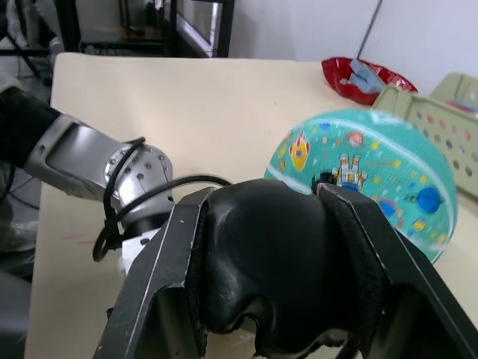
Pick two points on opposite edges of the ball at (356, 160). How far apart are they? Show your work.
True span ≈ 14.8 cm
Endpoints: (293, 128), (457, 211)
Span in pixels = sqrt((457 - 293)^2 + (211 - 128)^2) = 184 px
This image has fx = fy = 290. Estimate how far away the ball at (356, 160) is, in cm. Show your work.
Distance = focal length * true span / span in pixels = 290 * 14.8 / 184 = 23.3 cm
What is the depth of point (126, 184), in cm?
24.1
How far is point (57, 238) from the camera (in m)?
0.294
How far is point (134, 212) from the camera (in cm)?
23.5
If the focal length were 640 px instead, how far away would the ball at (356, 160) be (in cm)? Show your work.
Distance = focal length * true span / span in pixels = 640 * 14.8 / 184 = 51.5 cm
